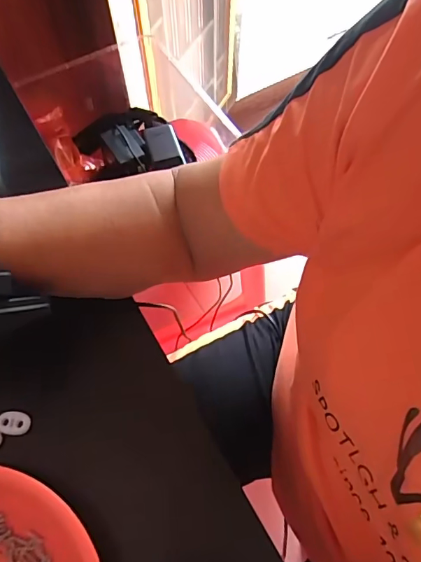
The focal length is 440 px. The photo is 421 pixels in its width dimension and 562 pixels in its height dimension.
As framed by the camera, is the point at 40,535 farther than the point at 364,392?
Yes

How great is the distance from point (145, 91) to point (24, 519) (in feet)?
2.42

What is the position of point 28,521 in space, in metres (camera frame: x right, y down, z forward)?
(-0.113, 0.151, 0.292)

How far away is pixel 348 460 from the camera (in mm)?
263

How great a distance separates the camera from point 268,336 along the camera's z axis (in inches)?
17.70

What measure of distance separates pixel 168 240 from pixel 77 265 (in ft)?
0.22

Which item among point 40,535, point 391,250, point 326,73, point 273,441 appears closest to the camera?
point 391,250

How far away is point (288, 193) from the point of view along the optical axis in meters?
0.26

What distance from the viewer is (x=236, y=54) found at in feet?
4.56

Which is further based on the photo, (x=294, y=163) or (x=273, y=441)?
(x=273, y=441)

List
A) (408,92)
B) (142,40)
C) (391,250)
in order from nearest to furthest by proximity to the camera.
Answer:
(408,92) → (391,250) → (142,40)

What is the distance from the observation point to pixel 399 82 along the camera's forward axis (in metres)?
0.18

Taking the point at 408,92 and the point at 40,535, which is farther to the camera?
the point at 40,535

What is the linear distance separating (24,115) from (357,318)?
0.39 meters

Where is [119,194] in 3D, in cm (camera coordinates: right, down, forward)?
(-6.4, -6.4, 32.8)

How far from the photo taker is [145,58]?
0.77 meters

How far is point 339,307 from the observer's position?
0.24 m

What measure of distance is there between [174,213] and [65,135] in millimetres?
508

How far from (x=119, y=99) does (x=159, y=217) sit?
61.5cm

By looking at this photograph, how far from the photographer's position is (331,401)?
0.26 m

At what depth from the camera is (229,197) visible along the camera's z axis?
28.9 cm

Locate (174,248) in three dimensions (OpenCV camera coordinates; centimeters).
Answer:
(-2.6, -2.6, 33.8)

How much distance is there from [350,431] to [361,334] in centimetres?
6.4
